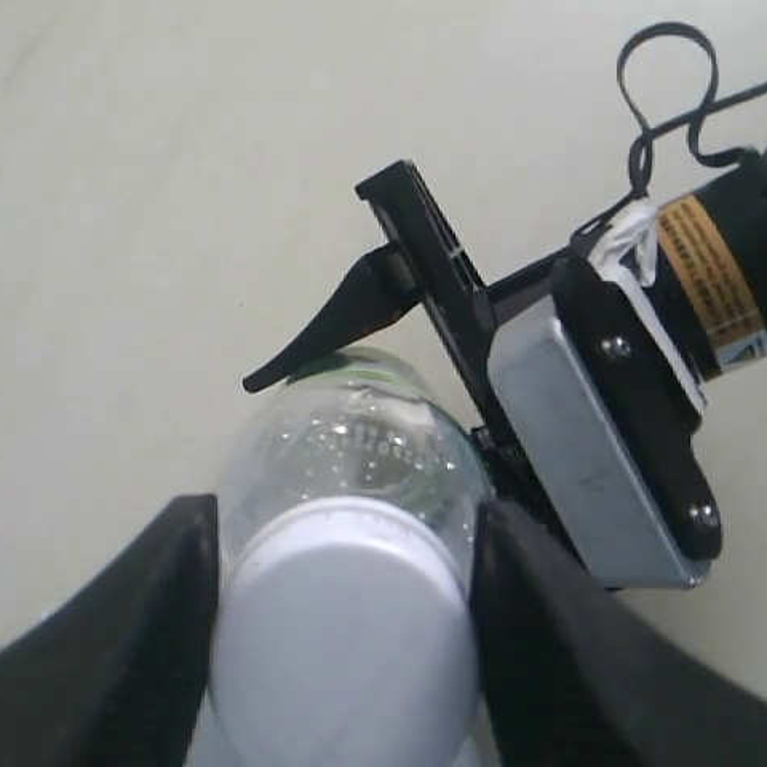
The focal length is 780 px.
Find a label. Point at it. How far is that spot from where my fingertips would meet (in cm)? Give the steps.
Where the fingertips would meet: pixel (356, 557), depth: about 12.0 cm
Label: pixel (702, 259), depth: about 23.7 cm
Forward = object depth - fingertip depth = 23.7 - 12.0 = 11.7 cm
Right of the fingertips: about 10.5 cm
Down from the fingertips: about -5.8 cm
Total distance = sqrt(forward^2 + right^2 + down^2) = sqrt(11.7^2 + 10.5^2 + (-5.8)^2) = 16.8 cm
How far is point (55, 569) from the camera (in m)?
0.35
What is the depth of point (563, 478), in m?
0.19
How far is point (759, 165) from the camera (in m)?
0.24
